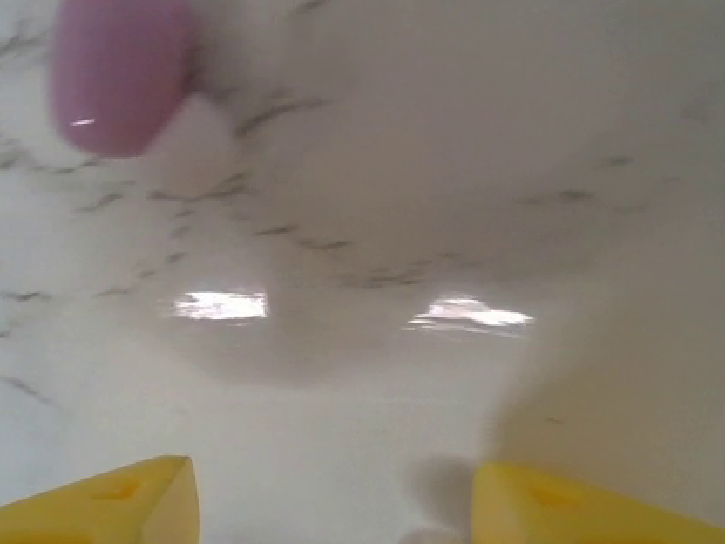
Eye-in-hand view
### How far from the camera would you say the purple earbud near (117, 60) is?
Its depth is about 6.9 centimeters.

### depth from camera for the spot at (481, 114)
It's roughly 7.4 centimeters from the lens.

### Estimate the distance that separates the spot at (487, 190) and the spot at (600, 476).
Straight line: 4.3 centimeters.

